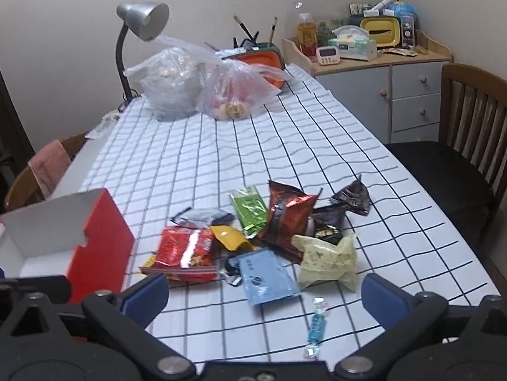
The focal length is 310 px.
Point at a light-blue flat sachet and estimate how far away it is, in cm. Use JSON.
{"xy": [267, 280], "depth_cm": 35.4}
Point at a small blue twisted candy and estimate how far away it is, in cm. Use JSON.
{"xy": [317, 326], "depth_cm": 31.3}
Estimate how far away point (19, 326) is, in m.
0.062
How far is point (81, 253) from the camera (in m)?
0.326
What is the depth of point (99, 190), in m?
0.422
